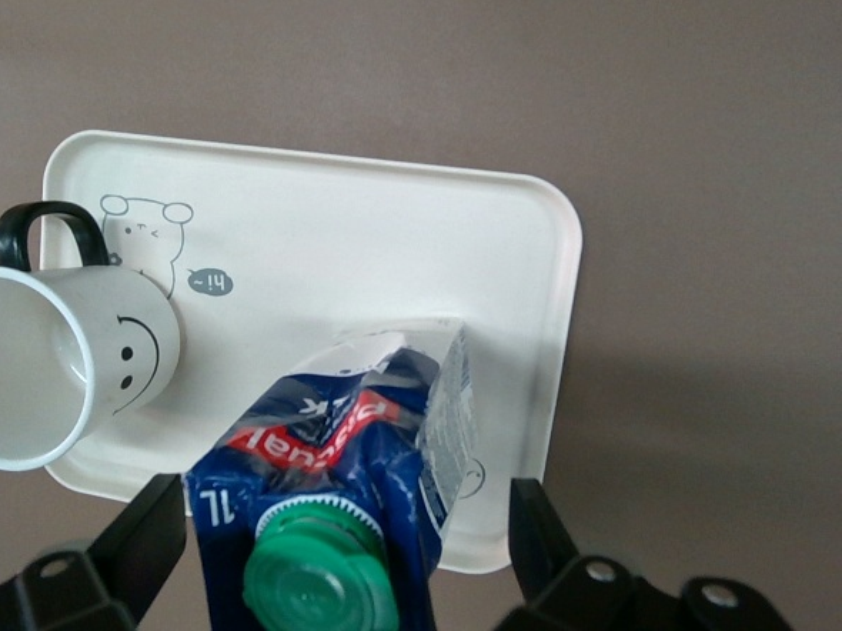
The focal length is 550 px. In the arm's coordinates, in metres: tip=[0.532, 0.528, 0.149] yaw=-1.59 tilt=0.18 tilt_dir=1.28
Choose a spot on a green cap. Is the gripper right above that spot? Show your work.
Green cap: at (317, 574)
Where the gripper would land: (352, 491)
Offset right in the image ≈ 0.006 m (measured in the arm's xy plane; from this camera angle, the point appears left of the landing spot)
Offset up in the image ≈ 0.006 m (measured in the arm's xy plane; from this camera angle, the point appears below the landing spot)
Image right, in the arm's axes = (cos(yaw), sin(yaw)) = (cos(-1.59), sin(-1.59)) = (-0.019, -1.000)
Image up, in the arm's axes = (-sin(yaw), cos(yaw)) = (1.000, -0.019)
Move = offset right * image right + offset up * image up = 0.006 * (-0.019, -1.000) + 0.006 * (1.000, -0.019) = (0.006, -0.006) m
Goal = tip + move = (0.532, 0.528) + (0.006, -0.006) = (0.538, 0.522) m
Length of the move = sqrt(0.006^2 + (-0.006)^2) = 0.008 m
Lined up (within 0.02 m)? 0.008 < 0.02, so yes
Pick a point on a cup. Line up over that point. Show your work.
Cup: at (47, 353)
Where the gripper would land: (352, 491)
Offset right in the image ≈ -0.207 m
Offset up in the image ≈ 0.015 m
Image right, in the arm's axes = (cos(yaw), sin(yaw)) = (cos(-1.59), sin(-1.59)) = (-0.019, -1.000)
Image up, in the arm's axes = (-sin(yaw), cos(yaw)) = (1.000, -0.019)
Move = offset right * image right + offset up * image up = -0.207 * (-0.019, -1.000) + 0.015 * (1.000, -0.019) = (0.019, 0.207) m
Goal = tip + move = (0.532, 0.528) + (0.019, 0.207) = (0.551, 0.735) m
Length of the move = sqrt(0.019^2 + 0.207^2) = 0.208 m
Already lined up (within 0.02 m)? 0.208 >= 0.02, so no
